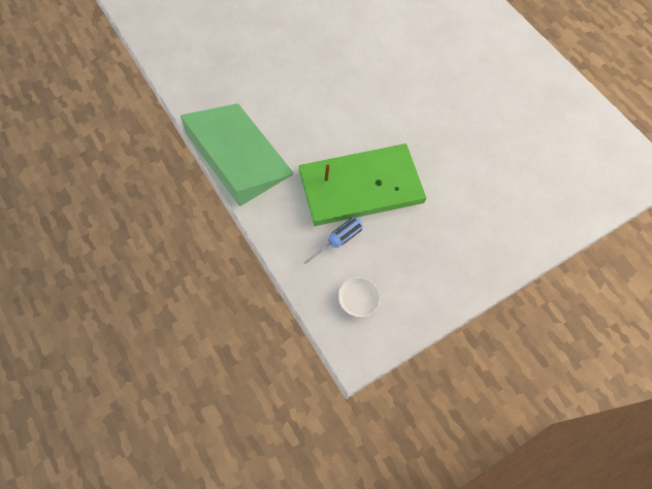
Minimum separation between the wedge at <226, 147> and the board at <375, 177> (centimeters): 0.7 cm
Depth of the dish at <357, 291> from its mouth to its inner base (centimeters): 0.7 cm
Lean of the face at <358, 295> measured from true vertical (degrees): 90 deg
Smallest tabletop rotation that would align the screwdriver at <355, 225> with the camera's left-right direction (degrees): 40 deg
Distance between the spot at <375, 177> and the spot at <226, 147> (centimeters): 21.2 cm
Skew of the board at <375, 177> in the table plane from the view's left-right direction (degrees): 14 deg
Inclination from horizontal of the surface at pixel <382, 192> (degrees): 0 deg
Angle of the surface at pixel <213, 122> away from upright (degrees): 65 deg
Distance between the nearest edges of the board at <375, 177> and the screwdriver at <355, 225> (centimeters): 0.4 cm
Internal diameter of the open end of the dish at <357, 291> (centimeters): 5.1 cm
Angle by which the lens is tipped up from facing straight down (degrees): 23 deg
